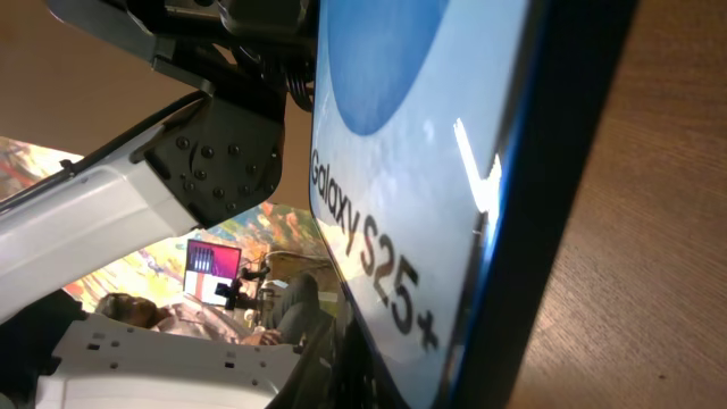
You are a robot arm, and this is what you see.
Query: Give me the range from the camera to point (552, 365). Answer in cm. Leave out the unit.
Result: 28.4
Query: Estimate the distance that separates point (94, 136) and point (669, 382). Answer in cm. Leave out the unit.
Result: 91.8
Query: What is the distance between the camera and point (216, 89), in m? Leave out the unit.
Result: 0.185
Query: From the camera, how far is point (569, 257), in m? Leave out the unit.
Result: 0.291
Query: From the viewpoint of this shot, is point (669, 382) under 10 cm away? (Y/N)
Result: N
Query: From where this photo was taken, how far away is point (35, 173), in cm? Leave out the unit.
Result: 195.7
